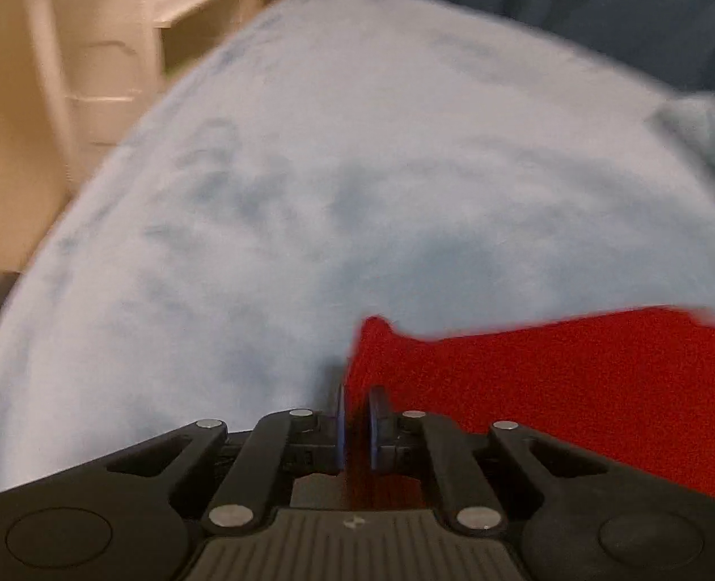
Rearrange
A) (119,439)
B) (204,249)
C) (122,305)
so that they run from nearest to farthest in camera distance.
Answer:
(119,439) < (122,305) < (204,249)

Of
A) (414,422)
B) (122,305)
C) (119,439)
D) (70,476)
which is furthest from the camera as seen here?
(122,305)

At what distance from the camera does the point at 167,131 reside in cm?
35.7

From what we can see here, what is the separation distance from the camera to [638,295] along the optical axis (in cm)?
33.0

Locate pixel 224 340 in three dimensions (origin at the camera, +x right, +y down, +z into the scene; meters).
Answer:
(-0.078, 0.029, 0.236)

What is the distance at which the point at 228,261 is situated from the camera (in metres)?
0.271

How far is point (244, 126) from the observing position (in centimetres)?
37.5

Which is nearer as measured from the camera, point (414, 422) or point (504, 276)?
point (414, 422)

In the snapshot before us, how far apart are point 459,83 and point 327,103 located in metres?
0.236

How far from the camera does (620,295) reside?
32.4 centimetres

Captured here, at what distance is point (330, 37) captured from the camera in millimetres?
591

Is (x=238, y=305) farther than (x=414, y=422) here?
Yes

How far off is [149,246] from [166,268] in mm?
25

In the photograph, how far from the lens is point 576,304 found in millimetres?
307

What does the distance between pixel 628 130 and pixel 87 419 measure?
0.839m

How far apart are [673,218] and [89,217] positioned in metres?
0.650

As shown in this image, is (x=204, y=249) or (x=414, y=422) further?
(x=204, y=249)

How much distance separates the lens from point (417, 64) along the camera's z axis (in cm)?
57.5

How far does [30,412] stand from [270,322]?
0.162 m

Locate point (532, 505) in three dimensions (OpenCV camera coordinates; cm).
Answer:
(3.2, 3.9, 6.5)

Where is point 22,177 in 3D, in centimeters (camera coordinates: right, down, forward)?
(-66.4, -22.4, 61.9)

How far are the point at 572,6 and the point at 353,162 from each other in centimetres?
97.8

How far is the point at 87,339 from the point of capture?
8.64 inches
